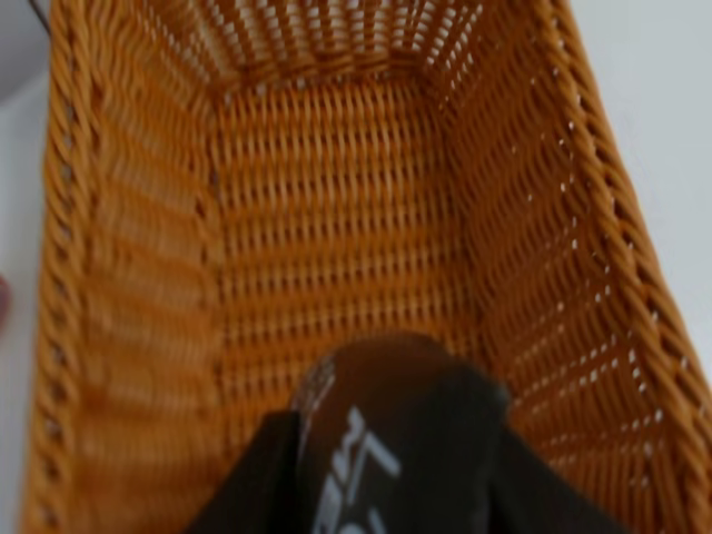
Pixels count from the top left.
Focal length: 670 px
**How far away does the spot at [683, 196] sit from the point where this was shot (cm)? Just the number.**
32.5

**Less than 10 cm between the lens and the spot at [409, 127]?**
No

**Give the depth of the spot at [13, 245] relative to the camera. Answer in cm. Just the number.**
30.0

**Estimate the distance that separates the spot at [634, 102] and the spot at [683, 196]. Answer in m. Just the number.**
0.057

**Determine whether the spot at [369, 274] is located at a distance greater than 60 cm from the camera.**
No

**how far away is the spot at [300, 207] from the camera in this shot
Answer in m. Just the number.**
0.298

